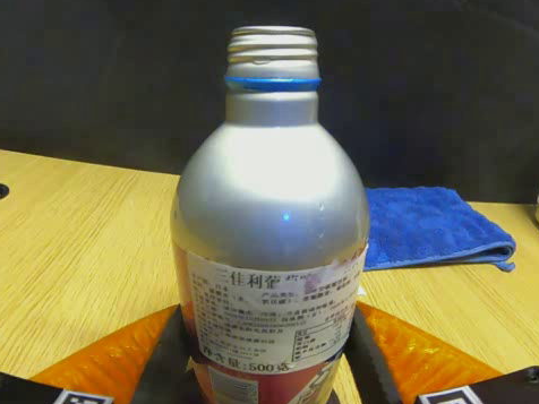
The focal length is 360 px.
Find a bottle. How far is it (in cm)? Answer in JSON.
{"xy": [268, 207], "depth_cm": 8.5}
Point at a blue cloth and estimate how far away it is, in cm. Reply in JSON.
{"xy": [429, 230], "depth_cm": 34.6}
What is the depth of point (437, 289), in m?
0.275
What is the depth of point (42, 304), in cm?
19.9
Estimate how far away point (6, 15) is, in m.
0.332
